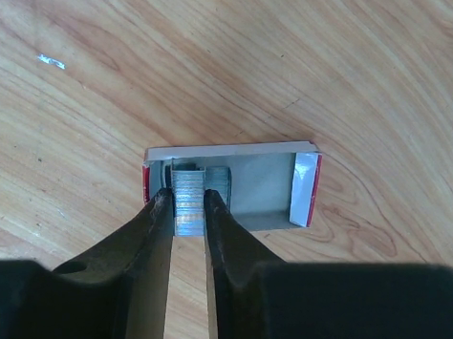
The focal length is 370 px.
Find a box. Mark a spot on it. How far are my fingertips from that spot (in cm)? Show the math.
Where the fingertips would meet: pixel (188, 199), depth ~ 14.9 cm
Box: pixel (269, 191), depth ~ 15.5 cm
Forward = object depth - fingertip depth = 15.5 - 14.9 = 0.6 cm
Right of the fingertips ~ 3.4 cm
Down from the fingertips ~ -0.2 cm
Distance = sqrt(forward**2 + right**2 + down**2) = sqrt(0.6**2 + 3.4**2 + (-0.2)**2) = 3.5 cm
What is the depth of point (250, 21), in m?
0.125
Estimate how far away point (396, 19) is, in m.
0.128
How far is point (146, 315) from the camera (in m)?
0.077
